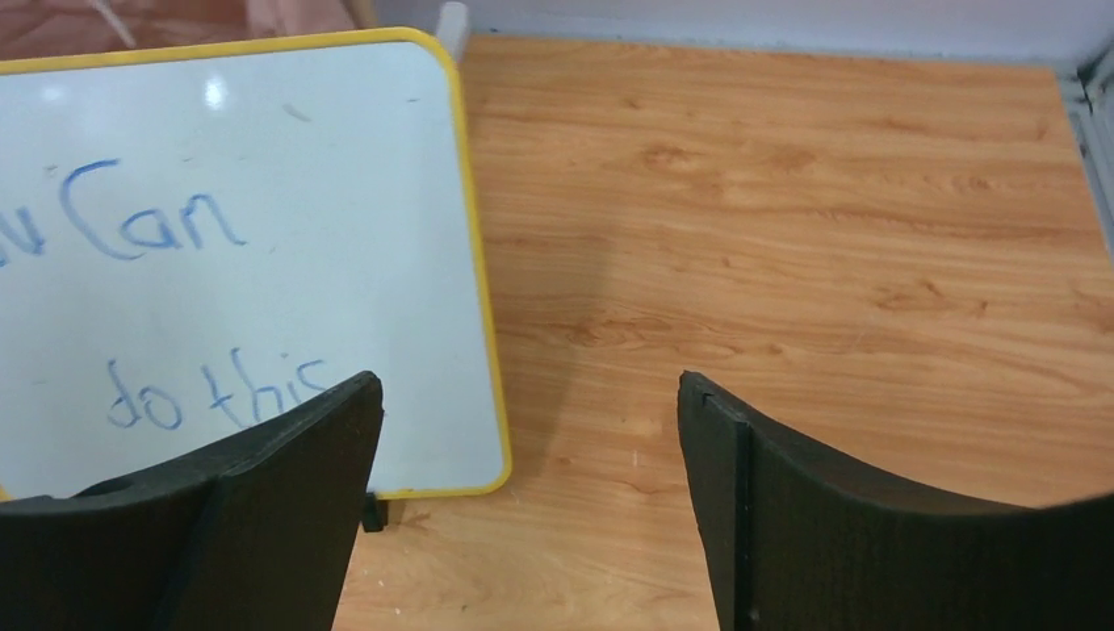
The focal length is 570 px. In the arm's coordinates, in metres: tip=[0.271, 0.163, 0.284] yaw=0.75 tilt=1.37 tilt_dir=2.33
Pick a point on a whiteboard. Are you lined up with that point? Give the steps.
Whiteboard: pixel (242, 257)
Spot straight below the gripper: (576, 529)
Error right in the image ≈ -0.168 m
Error up in the image ≈ 0.116 m
Image right, in the arm's axes = (cos(yaw), sin(yaw)) = (cos(0.75), sin(0.75)) = (0.732, 0.682)
Image up, in the arm's axes = (-sin(yaw), cos(yaw)) = (-0.682, 0.732)
Move = error right × image right + error up × image up = -0.168 × (0.732, 0.682) + 0.116 × (-0.682, 0.732) = (-0.202, -0.030) m
Goal = tip + move = (0.271, 0.163) + (-0.202, -0.030) = (0.069, 0.133) m
Length of the move = √((-0.202)² + (-0.030)²) = 0.204 m
Lined up (within 0.02 m)? 0.204 ≥ 0.02, so no
